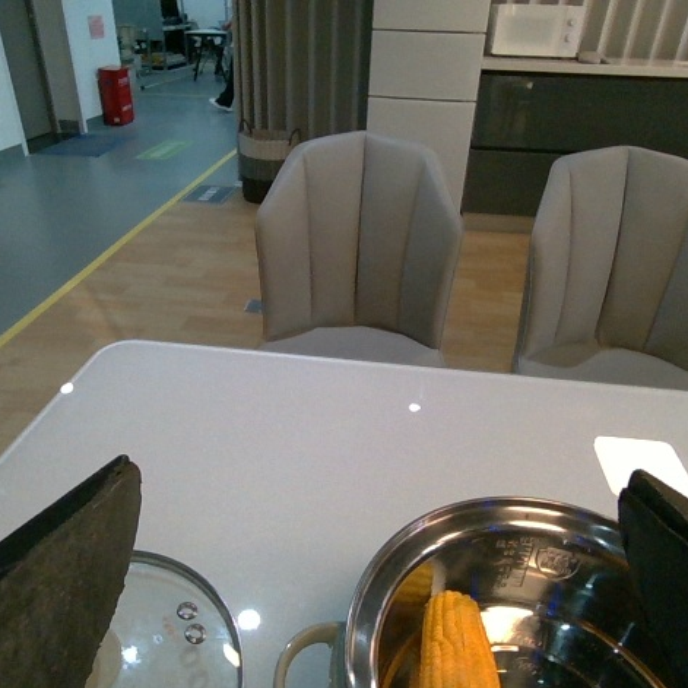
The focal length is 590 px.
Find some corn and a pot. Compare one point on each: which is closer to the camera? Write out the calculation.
Corn: at (457, 658), depth ≈ 34.3 cm
Pot: at (541, 563), depth ≈ 39.0 cm
Depths: 34.3 < 39.0
Closer: corn
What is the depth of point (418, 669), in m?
0.368
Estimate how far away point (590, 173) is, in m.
1.280
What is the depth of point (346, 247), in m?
1.442
